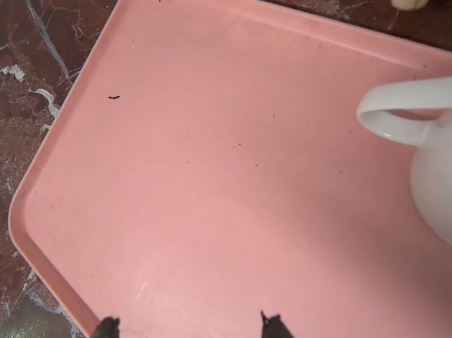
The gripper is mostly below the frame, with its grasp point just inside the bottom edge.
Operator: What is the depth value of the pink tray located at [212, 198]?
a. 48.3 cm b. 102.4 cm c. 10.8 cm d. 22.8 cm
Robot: d
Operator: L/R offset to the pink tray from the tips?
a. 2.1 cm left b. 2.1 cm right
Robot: b
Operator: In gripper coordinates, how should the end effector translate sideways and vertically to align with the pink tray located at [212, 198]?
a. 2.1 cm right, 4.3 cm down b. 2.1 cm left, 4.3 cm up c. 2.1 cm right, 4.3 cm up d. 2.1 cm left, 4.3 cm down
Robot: a
